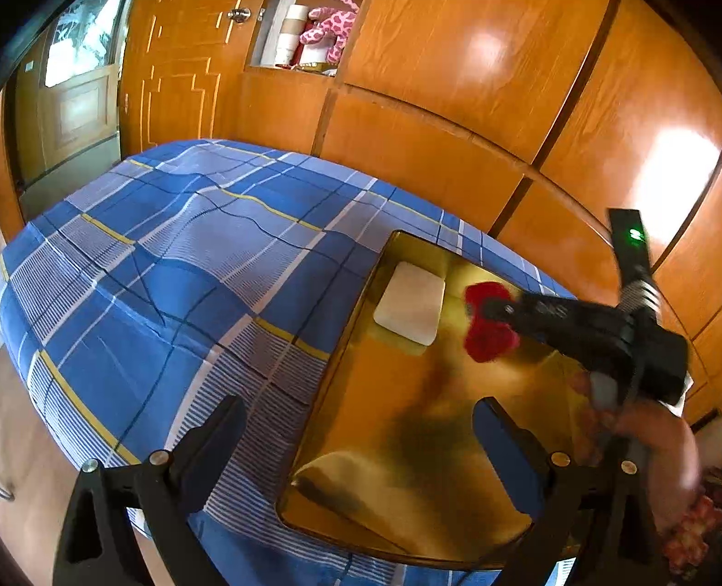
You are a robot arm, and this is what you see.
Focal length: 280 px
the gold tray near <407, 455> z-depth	176 millimeters
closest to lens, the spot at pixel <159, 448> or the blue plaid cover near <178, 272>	The spot at pixel <159, 448>
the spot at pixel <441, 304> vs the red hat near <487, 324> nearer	The red hat near <487, 324>
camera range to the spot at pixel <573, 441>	215 millimeters
